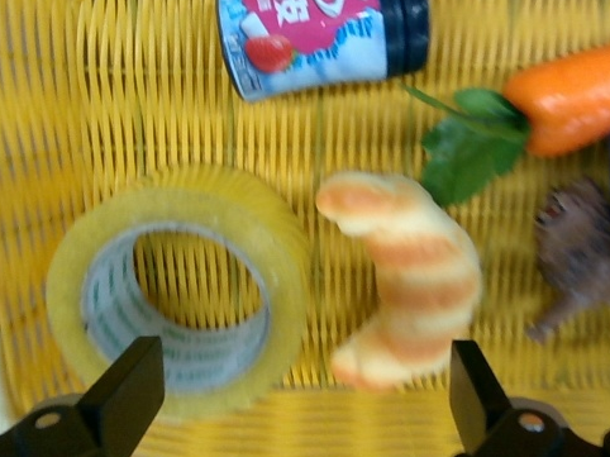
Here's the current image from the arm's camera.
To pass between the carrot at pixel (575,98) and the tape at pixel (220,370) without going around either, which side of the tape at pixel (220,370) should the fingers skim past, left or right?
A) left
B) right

B

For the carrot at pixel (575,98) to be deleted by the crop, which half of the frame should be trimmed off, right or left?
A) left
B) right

B

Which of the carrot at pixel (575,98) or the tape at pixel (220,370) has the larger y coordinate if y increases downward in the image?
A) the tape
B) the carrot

A

